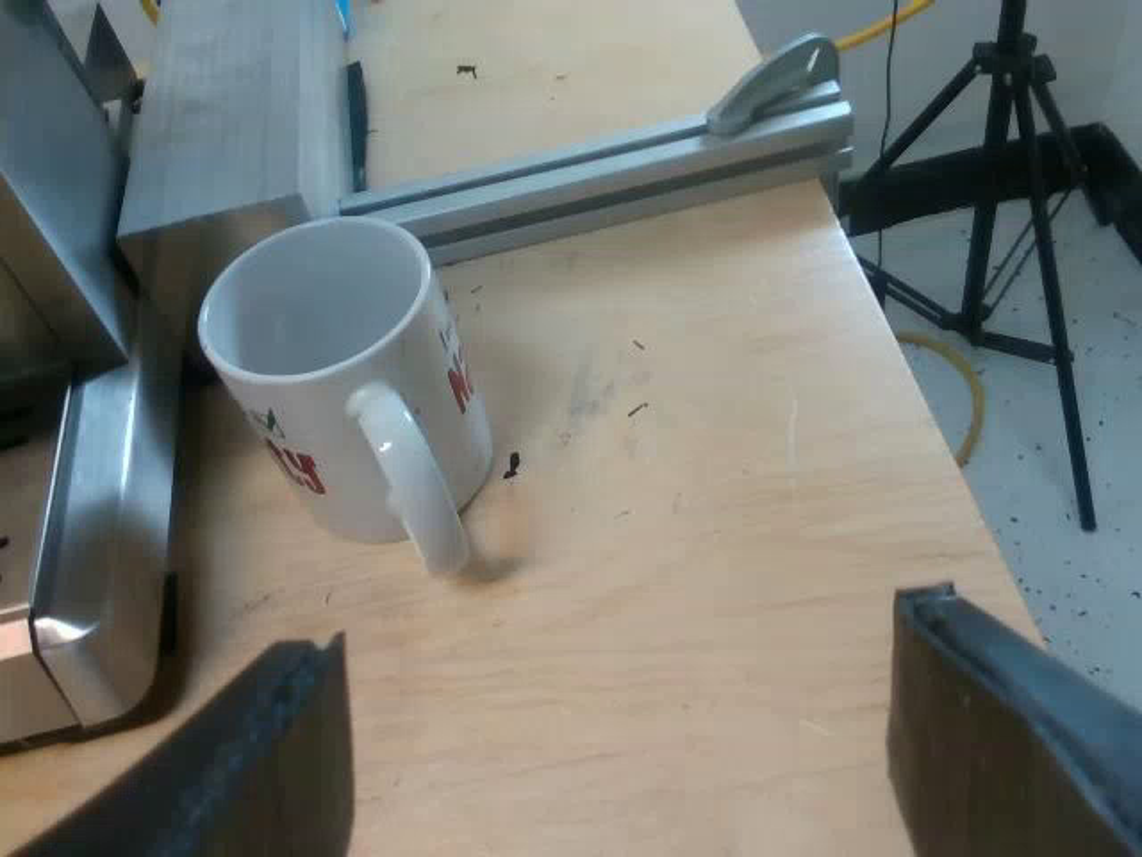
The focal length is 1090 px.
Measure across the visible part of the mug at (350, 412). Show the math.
True span ≈ 7.6 cm
Edges: (275, 460), (458, 343)
Span in pixels = √((458 - 275)² + (460 - 343)²) = 217 px
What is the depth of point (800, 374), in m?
0.435
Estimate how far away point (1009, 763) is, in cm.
8.9
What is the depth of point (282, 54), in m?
0.508
